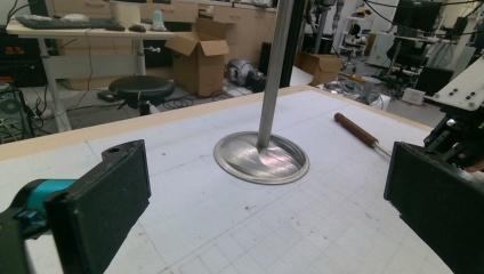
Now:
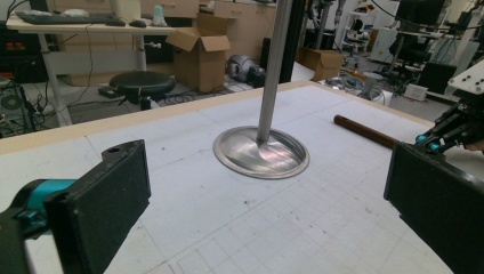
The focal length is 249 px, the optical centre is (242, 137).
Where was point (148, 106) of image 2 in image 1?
[148, 111]
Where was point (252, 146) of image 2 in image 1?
[253, 152]
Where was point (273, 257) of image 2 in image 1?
[274, 263]
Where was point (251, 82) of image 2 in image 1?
[250, 86]
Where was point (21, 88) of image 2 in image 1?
[20, 92]
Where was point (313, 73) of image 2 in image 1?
[311, 77]
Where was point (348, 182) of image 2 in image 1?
[348, 187]
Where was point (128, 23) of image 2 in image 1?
[127, 28]
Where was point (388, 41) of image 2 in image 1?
[386, 46]
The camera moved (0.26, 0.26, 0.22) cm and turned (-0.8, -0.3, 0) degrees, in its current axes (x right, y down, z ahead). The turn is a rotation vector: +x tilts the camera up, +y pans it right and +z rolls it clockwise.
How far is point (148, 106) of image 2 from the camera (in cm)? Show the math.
In image 1: (148, 111)
Lens distortion: small
Without the rotation = (148, 111) rotated by (0.8, 0.3, 0) degrees = (149, 108)
Shift in y = 108 − 106 = 2 px, too small to triangulate
Estimated depth ≈ 124.9 cm
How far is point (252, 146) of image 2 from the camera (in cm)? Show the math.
In image 1: (253, 152)
Lens distortion: small
Without the rotation = (253, 152) rotated by (0.8, 0.3, 0) degrees = (254, 149)
Shift in y = 149 − 146 = 3 px, too small to triangulate
Estimated depth ≈ 39.0 cm
